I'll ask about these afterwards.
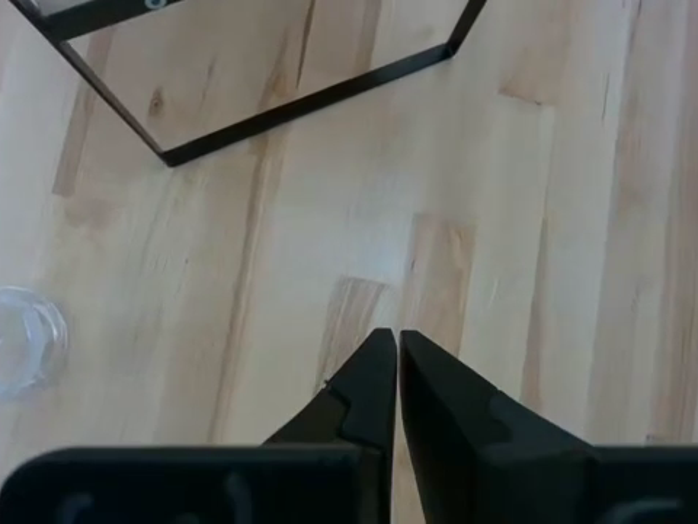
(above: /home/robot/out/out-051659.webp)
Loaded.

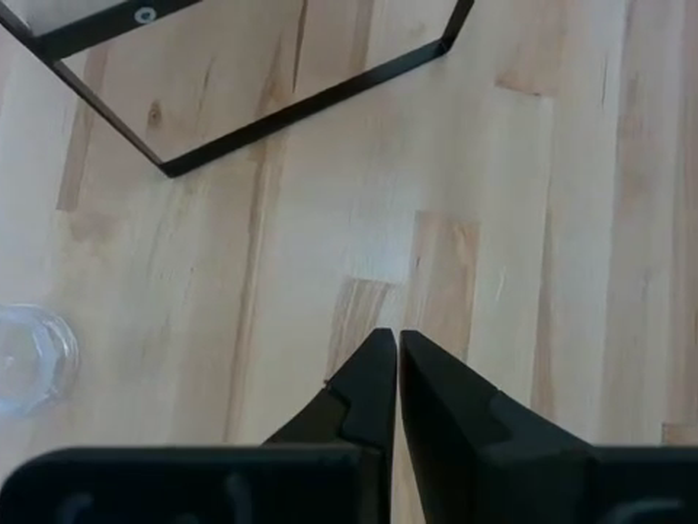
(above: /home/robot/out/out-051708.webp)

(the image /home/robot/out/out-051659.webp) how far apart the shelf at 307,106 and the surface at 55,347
21 cm
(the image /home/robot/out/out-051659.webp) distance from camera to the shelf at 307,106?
31 cm
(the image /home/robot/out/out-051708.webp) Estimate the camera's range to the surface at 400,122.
32 cm
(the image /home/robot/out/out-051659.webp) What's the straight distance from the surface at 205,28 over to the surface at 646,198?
33 cm
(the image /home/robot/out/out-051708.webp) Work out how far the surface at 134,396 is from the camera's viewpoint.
28 cm
